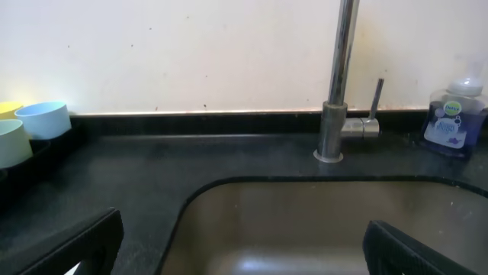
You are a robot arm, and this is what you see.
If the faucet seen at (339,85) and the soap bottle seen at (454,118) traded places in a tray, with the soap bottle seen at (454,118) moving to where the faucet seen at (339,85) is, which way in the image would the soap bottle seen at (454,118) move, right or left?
left
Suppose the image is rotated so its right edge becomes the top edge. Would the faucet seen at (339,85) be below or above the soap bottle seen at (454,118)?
below
